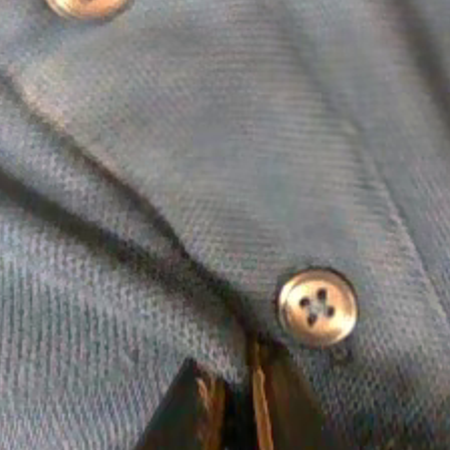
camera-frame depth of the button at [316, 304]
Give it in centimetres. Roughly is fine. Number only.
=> 10
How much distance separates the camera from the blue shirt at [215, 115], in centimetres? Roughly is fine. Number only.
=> 11
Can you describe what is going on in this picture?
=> This is a close-up of blue-grey woven fabric with shiny round fasteners on it. The dark tips of a gripper reach in from the bottom, and deep creases run through the cloth from the left toward them.
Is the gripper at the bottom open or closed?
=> Closed or nearly closed.
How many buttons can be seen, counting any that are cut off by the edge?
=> There are two buttons in view.
